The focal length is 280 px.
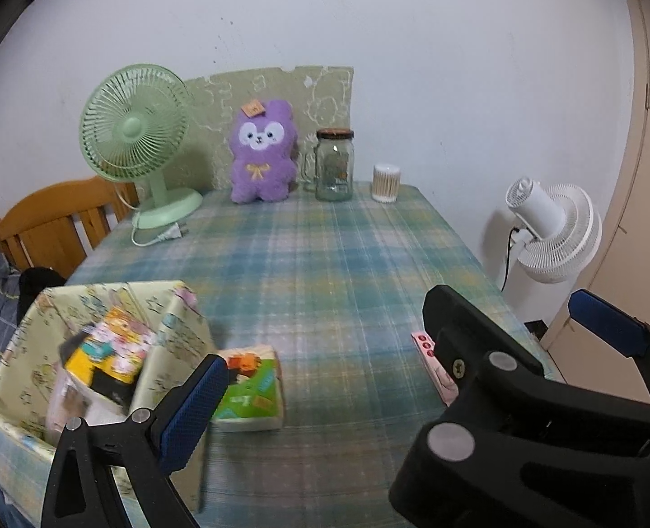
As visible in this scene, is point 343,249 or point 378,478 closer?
point 378,478

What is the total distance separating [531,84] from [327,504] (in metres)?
0.919

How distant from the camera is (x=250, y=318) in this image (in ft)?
0.950

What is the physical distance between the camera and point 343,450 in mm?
175

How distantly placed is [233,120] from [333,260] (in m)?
0.414

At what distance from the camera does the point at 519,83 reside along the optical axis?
476mm

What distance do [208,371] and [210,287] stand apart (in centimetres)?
26.2

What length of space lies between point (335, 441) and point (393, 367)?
8.8cm

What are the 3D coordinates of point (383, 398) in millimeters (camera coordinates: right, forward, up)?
(49, 212, -113)

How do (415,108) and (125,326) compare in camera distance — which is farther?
(415,108)

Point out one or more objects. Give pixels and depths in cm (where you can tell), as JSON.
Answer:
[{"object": "purple plush toy", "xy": [262, 152], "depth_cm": 49.4}, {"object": "fabric basket", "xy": [36, 369]}, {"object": "green tissue pack", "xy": [250, 389], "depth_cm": 19.2}]

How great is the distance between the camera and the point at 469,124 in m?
0.557

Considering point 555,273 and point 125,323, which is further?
point 555,273

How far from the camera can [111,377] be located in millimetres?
136

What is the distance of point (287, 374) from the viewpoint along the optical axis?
0.767 feet

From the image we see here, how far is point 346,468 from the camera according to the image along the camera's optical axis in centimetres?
16.3

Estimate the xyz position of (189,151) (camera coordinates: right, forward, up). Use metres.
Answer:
(-0.320, 0.564, 0.266)

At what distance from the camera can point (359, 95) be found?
20.58 inches
